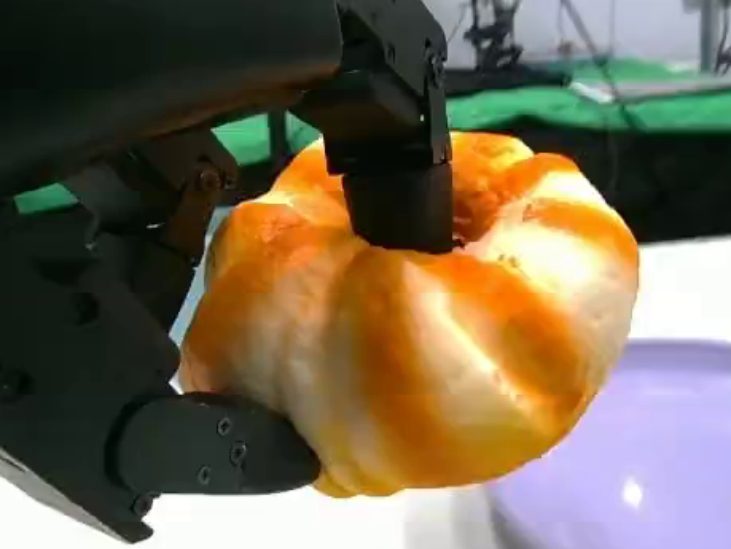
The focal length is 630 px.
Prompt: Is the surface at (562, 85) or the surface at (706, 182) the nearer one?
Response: surface at (706, 182)

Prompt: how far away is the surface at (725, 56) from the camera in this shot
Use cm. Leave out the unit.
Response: 145.8

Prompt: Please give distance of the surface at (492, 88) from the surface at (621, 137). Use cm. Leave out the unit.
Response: 32.3

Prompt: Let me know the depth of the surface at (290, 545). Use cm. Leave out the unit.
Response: 26.2

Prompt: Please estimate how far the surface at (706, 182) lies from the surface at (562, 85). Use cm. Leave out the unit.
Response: 33.9

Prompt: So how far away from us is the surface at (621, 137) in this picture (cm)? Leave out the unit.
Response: 87.2

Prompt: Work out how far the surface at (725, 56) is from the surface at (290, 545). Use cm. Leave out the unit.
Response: 161.1

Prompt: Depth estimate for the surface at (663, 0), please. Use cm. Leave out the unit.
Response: 177.8

